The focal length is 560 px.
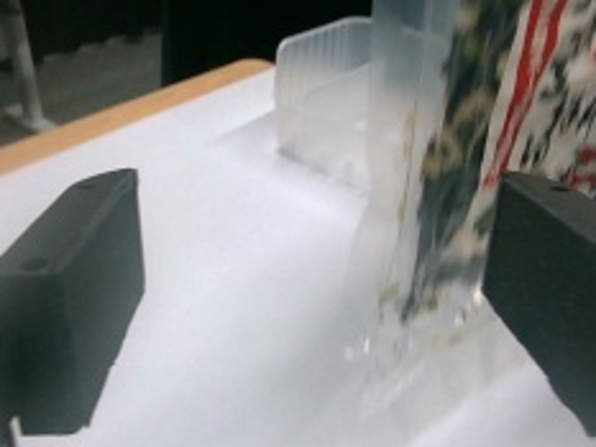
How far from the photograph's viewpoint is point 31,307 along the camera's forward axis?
0.071m

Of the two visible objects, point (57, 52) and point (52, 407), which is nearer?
point (52, 407)

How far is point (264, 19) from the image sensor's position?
4.361 feet

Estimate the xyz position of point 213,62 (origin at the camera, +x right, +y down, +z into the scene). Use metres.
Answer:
(-0.228, -0.431, 1.481)

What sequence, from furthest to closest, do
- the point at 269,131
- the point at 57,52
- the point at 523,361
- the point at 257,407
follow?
1. the point at 57,52
2. the point at 269,131
3. the point at 523,361
4. the point at 257,407

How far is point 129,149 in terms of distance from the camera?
0.479 meters

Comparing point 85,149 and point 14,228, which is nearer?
point 14,228

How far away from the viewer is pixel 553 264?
9.1cm

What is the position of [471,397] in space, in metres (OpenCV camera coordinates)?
(0.091, 0.092, 0.295)

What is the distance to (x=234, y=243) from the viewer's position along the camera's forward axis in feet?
1.258

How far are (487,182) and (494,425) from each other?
0.149m

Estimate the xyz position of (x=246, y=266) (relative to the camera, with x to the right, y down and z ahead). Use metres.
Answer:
(-0.034, 0.029, 0.364)

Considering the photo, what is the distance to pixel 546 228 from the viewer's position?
0.301ft

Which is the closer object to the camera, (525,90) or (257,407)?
(525,90)

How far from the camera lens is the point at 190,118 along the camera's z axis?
0.536 meters

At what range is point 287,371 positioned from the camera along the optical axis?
29.7 cm

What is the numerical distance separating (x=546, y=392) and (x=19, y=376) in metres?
0.293

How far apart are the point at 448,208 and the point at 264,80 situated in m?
0.480

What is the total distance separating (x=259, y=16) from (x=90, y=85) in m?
1.048

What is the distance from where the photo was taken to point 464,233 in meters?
0.205

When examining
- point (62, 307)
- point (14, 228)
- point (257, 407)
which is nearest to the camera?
point (62, 307)

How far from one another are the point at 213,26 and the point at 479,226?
134.1 cm

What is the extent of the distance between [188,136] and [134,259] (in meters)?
0.419
